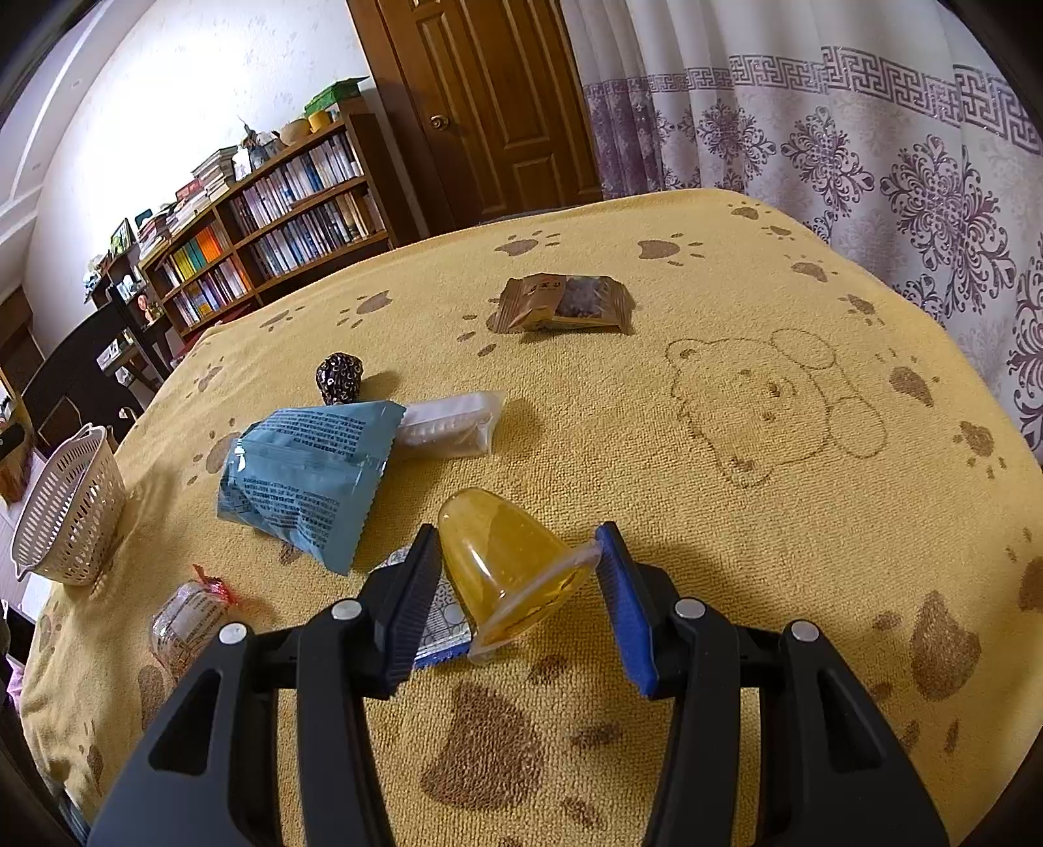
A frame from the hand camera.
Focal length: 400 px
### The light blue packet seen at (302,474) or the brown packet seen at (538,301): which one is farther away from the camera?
The brown packet.

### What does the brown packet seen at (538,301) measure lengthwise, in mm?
About 85 millimetres.

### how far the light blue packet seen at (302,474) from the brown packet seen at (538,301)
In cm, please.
About 16.2 centimetres.

